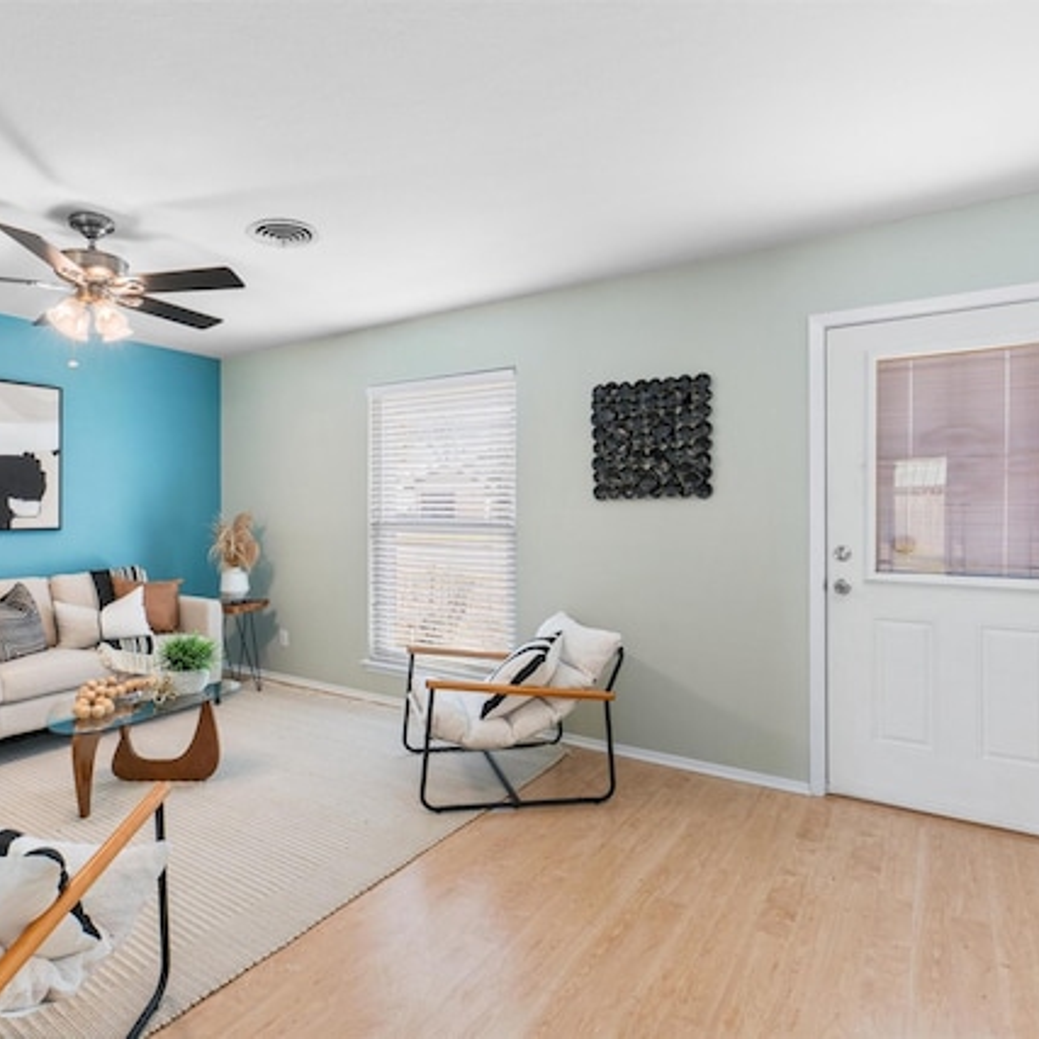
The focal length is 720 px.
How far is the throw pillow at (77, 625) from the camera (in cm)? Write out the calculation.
Edge pixels: (76, 604), (76, 649)
Real size: about 27.1 cm
Apparent size = 649 - 604 = 45 px
Depth = focal length * real size / apparent size = 720 * 27.1 / 45 = 433.6 cm
